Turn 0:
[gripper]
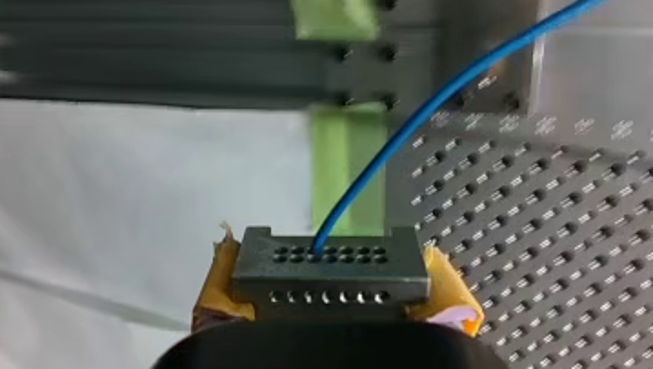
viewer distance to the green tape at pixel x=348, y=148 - 359 millimeters
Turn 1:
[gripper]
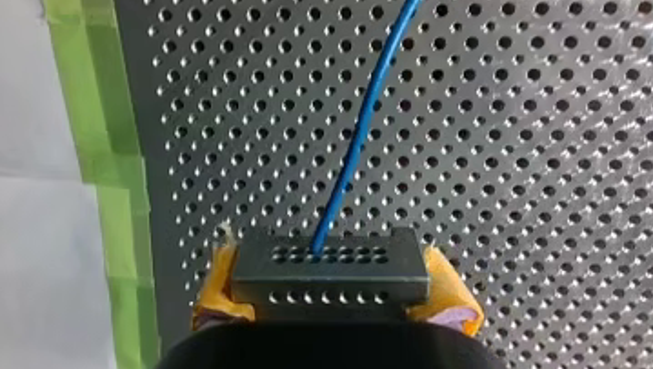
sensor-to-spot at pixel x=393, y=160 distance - 387 millimeters
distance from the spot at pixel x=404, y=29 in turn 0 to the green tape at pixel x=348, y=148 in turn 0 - 83 millimeters
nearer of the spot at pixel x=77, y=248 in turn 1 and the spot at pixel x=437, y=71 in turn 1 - the spot at pixel x=437, y=71 in turn 1
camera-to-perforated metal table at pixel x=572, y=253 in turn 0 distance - 341 millimeters
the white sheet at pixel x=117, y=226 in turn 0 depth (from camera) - 448 millimeters
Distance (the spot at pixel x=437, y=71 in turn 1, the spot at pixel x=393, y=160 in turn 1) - 67 millimeters
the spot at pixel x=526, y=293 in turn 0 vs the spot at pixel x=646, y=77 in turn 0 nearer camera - the spot at pixel x=646, y=77 in turn 0
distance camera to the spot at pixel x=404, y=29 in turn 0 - 322 millimeters
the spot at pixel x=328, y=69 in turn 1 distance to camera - 367 millimeters
